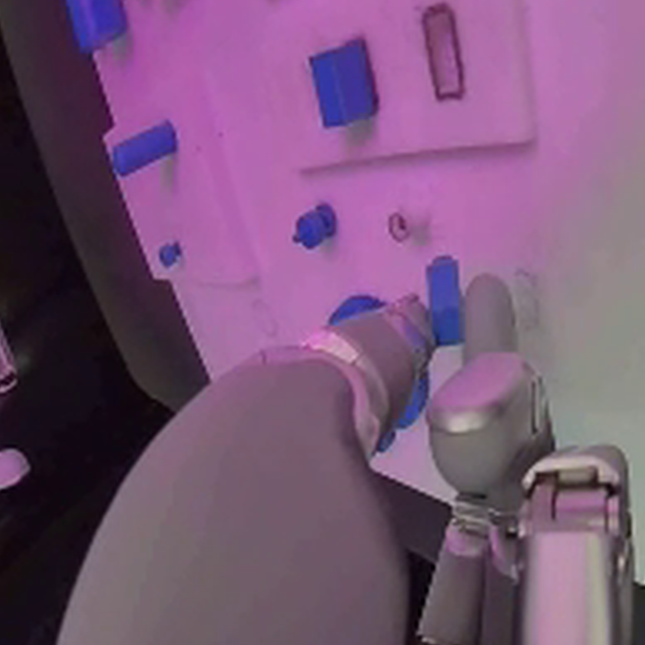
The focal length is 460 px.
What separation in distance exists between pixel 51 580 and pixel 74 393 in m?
0.435

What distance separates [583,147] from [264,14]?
0.473 feet

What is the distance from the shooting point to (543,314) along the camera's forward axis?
15.6 cm

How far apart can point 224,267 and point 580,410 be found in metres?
0.220

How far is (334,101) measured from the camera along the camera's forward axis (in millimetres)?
154

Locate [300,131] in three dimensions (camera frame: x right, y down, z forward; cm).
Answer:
(-1.1, -6.9, 20.0)

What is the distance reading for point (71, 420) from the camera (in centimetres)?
114.6

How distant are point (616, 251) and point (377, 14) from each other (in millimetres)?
104

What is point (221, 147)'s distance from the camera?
25.7cm

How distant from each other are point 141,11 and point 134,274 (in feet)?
0.893

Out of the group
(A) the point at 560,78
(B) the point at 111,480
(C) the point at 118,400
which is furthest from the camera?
(C) the point at 118,400

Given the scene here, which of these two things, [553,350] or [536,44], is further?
[553,350]

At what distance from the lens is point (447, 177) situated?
163 mm

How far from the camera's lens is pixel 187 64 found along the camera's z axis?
0.815 feet

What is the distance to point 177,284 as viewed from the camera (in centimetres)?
39.3

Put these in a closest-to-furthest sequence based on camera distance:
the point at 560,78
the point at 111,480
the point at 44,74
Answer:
the point at 560,78
the point at 44,74
the point at 111,480

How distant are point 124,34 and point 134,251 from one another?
0.207 m

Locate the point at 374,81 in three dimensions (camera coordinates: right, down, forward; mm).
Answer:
(17, -72, 160)

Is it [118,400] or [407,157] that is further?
[118,400]

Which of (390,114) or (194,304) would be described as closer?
(390,114)

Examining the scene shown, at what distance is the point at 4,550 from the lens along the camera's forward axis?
0.940m

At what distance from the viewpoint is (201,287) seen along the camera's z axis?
36.2cm

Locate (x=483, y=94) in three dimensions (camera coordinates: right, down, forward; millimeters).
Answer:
(49, -60, 133)
